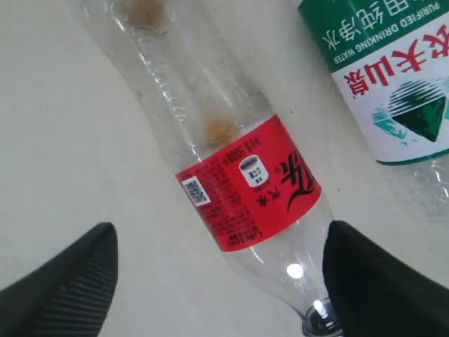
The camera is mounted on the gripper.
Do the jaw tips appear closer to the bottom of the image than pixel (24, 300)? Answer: No.
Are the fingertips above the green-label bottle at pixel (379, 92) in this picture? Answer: No.
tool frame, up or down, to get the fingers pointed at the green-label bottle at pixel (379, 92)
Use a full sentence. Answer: To aim directly at the green-label bottle at pixel (379, 92), the end effector must shift, in its own frame, up.
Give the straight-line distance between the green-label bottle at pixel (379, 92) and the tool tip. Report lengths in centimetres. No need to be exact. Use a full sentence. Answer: The distance from the fingertips to the green-label bottle at pixel (379, 92) is 10cm.
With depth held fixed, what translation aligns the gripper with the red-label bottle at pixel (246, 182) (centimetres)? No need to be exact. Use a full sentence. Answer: The sideways and vertical offset from the gripper's axis to the red-label bottle at pixel (246, 182) is 1cm to the right and 1cm up.
